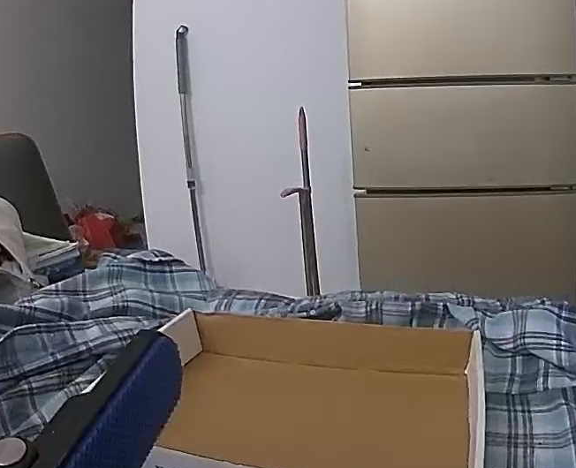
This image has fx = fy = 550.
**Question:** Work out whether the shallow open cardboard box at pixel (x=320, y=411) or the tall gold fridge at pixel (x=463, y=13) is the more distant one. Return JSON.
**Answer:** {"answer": "tall gold fridge"}

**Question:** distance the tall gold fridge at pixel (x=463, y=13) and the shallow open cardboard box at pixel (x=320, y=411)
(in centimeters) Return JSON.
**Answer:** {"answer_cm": 97.6}

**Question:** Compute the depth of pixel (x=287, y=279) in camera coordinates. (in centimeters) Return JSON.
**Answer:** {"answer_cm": 192.3}

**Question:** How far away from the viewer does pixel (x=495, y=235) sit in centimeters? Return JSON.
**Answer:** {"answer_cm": 116.4}

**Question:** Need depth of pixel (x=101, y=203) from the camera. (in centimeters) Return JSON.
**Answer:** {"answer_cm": 353.7}

